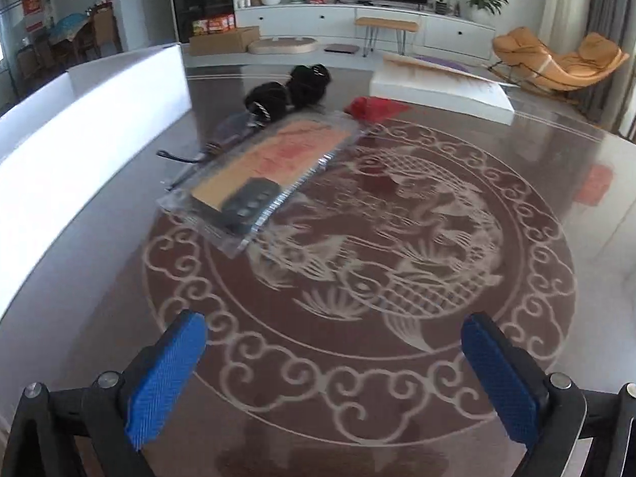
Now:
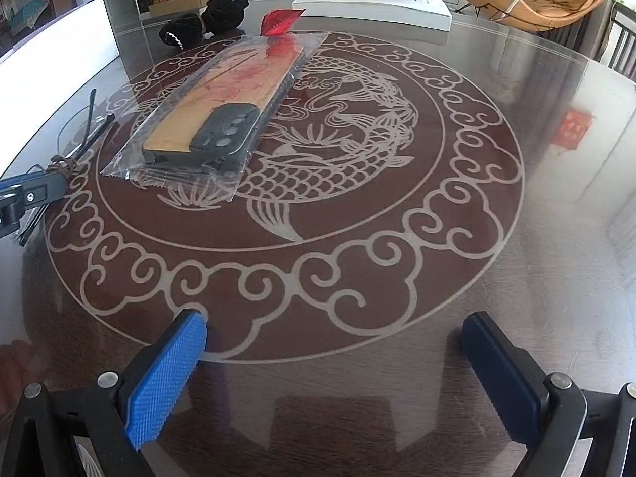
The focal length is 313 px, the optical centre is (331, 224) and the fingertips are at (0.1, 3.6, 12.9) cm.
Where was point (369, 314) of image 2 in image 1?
[481, 404]
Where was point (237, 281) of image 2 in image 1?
[387, 384]
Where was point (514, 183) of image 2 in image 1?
[570, 295]
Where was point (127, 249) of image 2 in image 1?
[273, 351]
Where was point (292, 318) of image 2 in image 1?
[429, 410]
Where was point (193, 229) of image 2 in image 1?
[339, 338]
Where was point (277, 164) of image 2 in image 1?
[402, 280]
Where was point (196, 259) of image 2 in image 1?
[347, 365]
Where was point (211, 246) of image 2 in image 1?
[359, 354]
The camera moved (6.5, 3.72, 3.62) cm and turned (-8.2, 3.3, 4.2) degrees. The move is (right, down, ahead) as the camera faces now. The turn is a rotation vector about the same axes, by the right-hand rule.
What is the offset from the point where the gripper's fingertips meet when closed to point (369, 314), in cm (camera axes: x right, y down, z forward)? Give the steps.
In image 1: (481, 404)
Lens distortion: too large to triangulate
Depth by eye ≈ 11.6 cm
Right of the camera ≈ 1.5 cm
Down from the camera ≈ 3.5 cm
From the fingertips = (right, down, depth) − fingertips = (1.5, 3.5, 11.6) − (0.1, 3.6, 12.9) = (1.4, -0.1, -1.3) cm
Is that point where the fingertips would close? yes
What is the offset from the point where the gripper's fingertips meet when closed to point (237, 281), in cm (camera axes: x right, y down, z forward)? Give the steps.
In image 1: (387, 384)
Lens distortion: too large to triangulate
Depth by eye ≈ 12.5 cm
Right of the camera ≈ -3.9 cm
Down from the camera ≈ 2.4 cm
From the fingertips = (right, down, depth) − fingertips = (-3.9, 2.4, 12.5) − (0.1, 3.6, 12.9) = (-4.0, -1.2, -0.4) cm
Is that point where the fingertips would close? maybe
